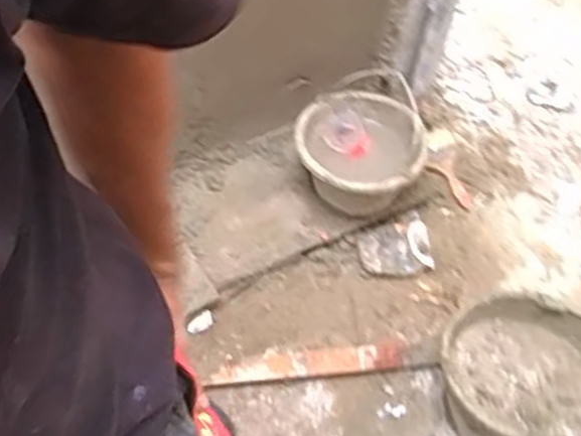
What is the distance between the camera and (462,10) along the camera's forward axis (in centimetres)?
190.4

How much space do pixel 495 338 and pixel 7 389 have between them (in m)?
1.080

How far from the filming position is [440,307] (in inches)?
56.55

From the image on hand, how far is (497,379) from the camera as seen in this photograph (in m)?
1.219

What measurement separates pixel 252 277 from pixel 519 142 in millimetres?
706

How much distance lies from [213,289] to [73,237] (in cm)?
103.4

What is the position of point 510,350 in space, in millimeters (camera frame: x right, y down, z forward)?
(374, 228, 1246)

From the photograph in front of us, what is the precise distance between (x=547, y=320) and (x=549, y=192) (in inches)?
16.78

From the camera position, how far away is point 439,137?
5.326 ft

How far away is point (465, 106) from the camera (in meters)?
1.707

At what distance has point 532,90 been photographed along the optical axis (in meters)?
1.753

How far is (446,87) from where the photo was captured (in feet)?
5.635

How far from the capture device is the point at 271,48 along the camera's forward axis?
1528 millimetres

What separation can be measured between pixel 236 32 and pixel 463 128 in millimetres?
555

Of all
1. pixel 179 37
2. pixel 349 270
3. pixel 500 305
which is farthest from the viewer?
pixel 349 270

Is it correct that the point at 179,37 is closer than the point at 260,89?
Yes

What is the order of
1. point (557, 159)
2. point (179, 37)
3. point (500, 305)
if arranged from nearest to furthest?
point (179, 37) → point (500, 305) → point (557, 159)

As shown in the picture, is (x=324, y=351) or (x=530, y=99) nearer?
(x=324, y=351)

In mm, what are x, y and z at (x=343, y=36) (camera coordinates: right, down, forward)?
(105, -362, 1487)

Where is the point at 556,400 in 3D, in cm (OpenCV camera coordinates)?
(43.5, 30.0, 119.5)

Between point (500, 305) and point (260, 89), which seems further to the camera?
point (260, 89)

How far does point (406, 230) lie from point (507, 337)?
315mm

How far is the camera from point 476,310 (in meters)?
1.280
